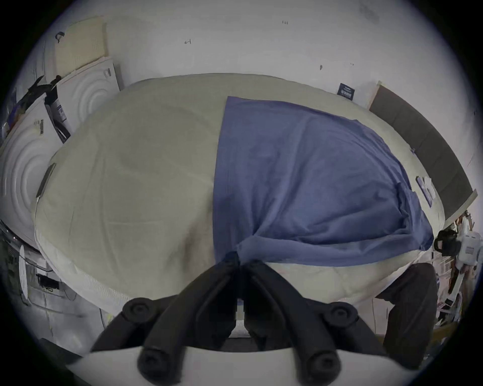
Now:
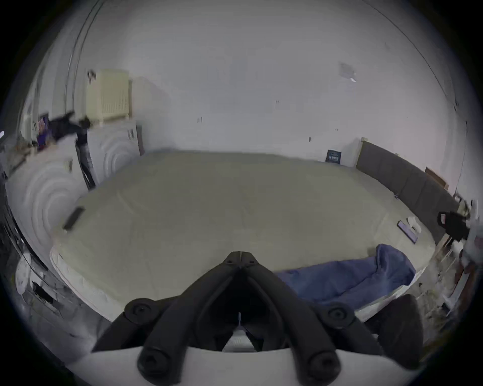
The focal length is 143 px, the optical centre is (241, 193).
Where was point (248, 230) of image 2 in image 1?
[244, 139]
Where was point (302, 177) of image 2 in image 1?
[312, 99]
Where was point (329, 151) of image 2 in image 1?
[342, 84]
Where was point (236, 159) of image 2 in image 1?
[231, 77]
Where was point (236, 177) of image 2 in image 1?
[229, 88]
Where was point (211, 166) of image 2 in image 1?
[199, 82]
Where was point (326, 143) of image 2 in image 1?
[338, 76]
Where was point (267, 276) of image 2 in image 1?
on the gripper
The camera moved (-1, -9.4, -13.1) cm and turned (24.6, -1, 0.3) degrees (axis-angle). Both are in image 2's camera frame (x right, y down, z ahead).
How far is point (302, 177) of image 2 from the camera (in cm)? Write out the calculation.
Match in image 1: (312, 99)
Lens distortion: too large to triangulate
Depth ≈ 79.0 cm
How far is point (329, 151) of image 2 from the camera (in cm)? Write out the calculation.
Match in image 1: (342, 84)
Lens distortion: too large to triangulate
Depth ≈ 118.1 cm
